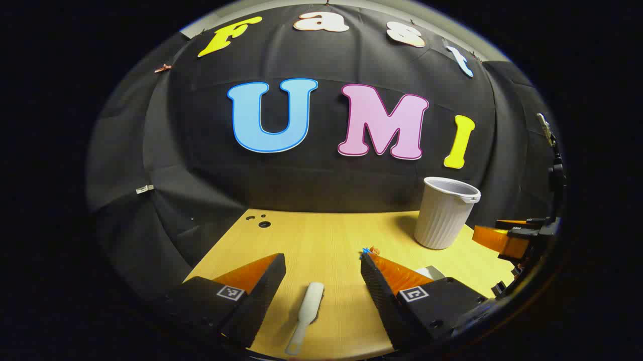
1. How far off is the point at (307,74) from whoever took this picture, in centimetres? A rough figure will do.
Somewhere near 43 centimetres.
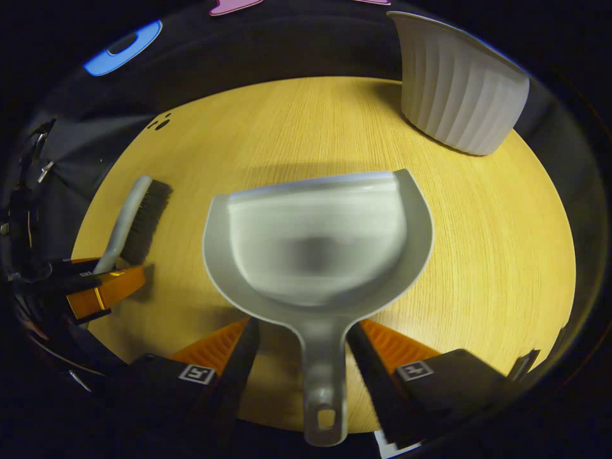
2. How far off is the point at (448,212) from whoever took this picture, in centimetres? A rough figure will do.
Somewhere near 20 centimetres.
